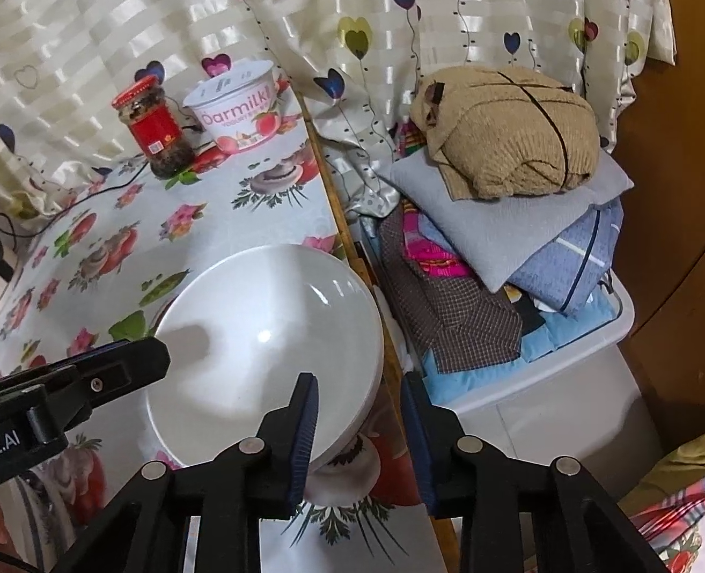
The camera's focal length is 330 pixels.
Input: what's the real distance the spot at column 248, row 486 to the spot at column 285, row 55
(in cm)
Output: Approximately 47.0 centimeters.
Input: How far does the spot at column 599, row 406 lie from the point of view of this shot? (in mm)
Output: Approximately 669 millimeters.
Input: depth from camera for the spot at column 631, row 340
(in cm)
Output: Approximately 66.0 centimeters.
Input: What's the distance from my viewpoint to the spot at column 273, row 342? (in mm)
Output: Approximately 167 millimeters.
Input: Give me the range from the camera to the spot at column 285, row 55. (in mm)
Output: Approximately 360 millimeters.
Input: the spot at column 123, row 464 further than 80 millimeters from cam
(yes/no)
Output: Yes.
